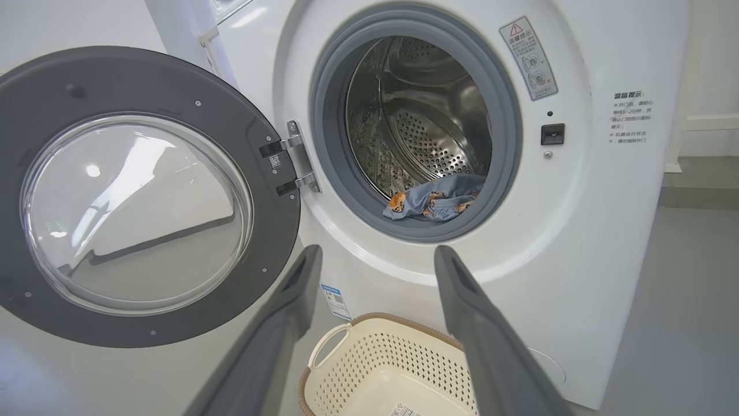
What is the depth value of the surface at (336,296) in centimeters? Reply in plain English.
It's roughly 65.8 centimeters from the lens.
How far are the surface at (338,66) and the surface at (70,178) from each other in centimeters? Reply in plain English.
About 35.5 centimeters apart.
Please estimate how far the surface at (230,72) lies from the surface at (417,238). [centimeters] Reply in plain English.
About 42.6 centimeters apart.
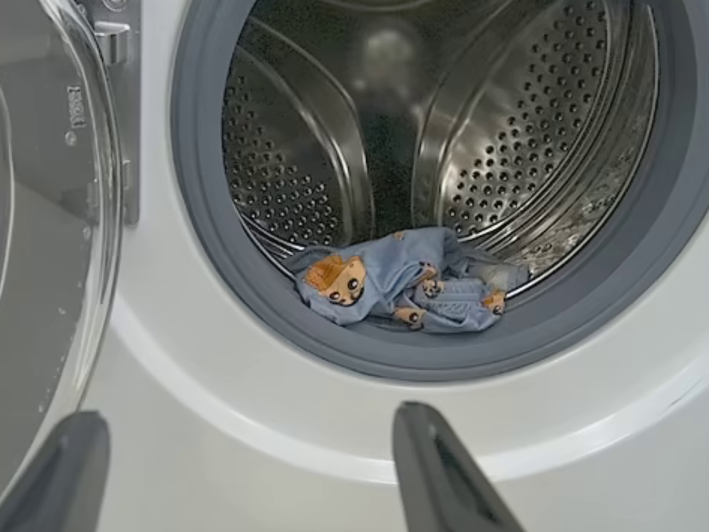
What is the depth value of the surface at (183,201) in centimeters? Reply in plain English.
It's roughly 41.7 centimeters from the lens.
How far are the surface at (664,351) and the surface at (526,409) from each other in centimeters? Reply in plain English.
About 9.3 centimeters apart.
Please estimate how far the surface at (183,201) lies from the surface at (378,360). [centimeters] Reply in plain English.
About 16.3 centimeters apart.
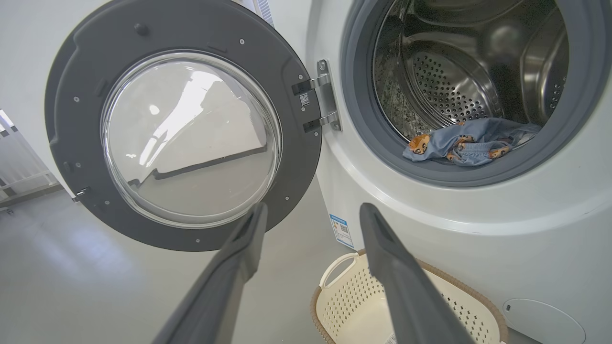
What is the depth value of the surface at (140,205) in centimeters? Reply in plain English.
It's roughly 37.5 centimeters from the lens.
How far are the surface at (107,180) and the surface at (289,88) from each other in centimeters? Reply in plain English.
About 32.9 centimeters apart.
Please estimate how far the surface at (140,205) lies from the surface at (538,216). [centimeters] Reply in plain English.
About 56.9 centimeters apart.
